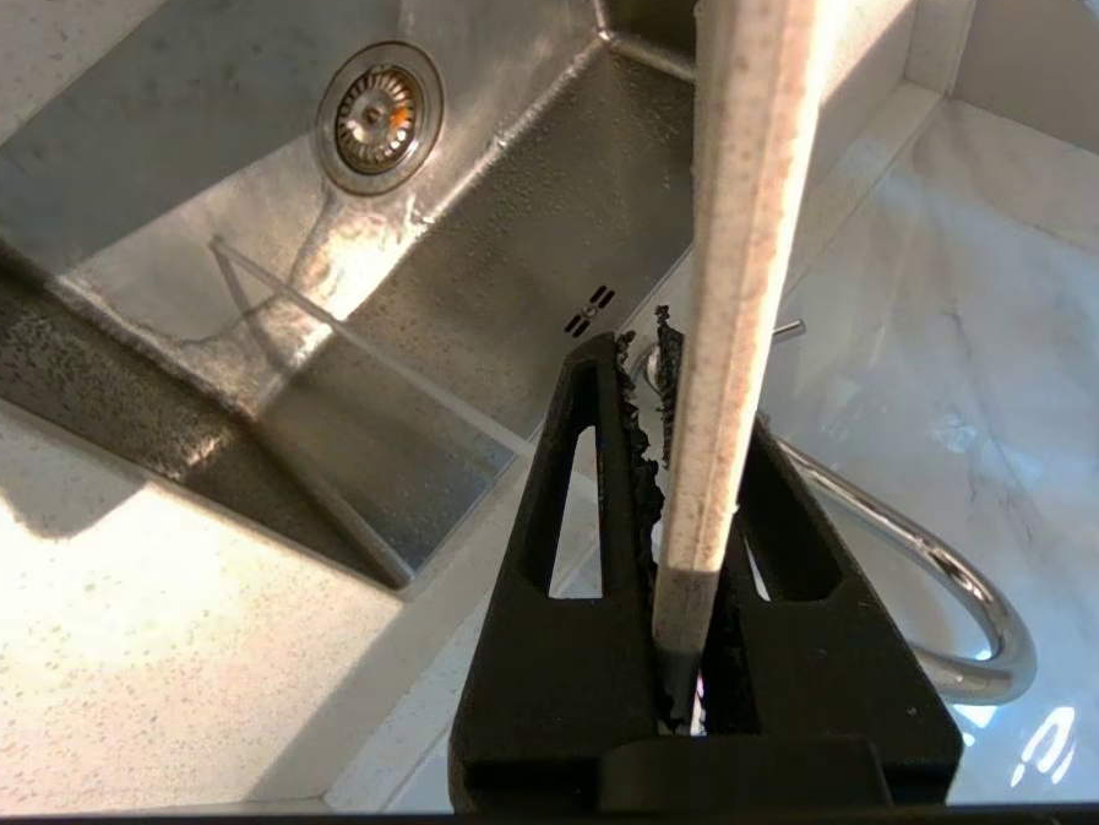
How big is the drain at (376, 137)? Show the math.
Physical size ≈ 10.9 cm
Edge pixels: (370, 193), (389, 43)
Apparent size = sqrt((389 - 370)^2 + (193 - 43)^2) = 151 px
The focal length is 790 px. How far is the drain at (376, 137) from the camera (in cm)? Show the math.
Depth = focal length * physical size / apparent size = 790 * 10.9 / 151 = 57.0 cm
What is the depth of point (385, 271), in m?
0.652
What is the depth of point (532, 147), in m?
0.683
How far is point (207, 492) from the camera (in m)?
0.369
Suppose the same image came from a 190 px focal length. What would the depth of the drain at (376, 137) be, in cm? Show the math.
Depth = focal length * physical size / apparent size = 190 * 10.9 / 151 = 13.7 cm
